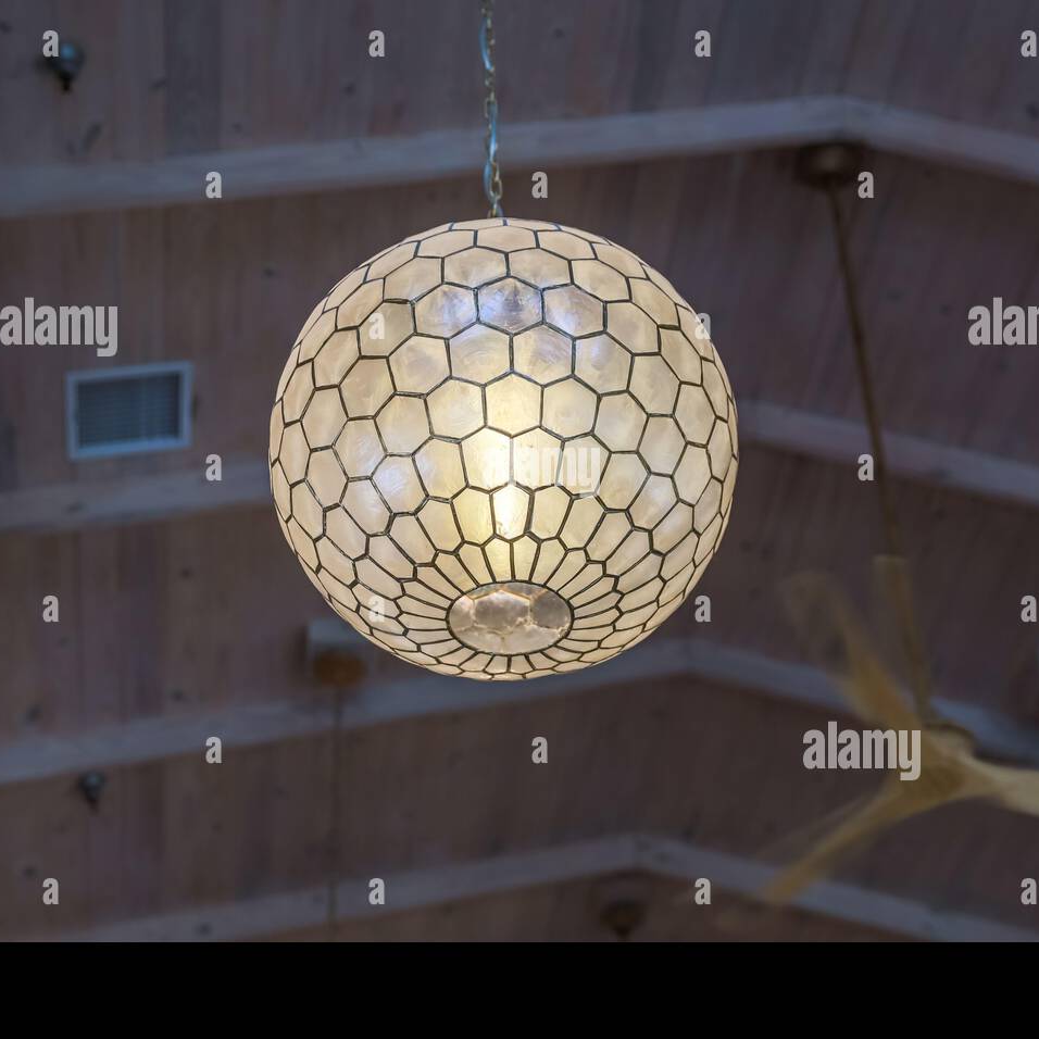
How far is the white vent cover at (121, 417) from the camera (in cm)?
430.1
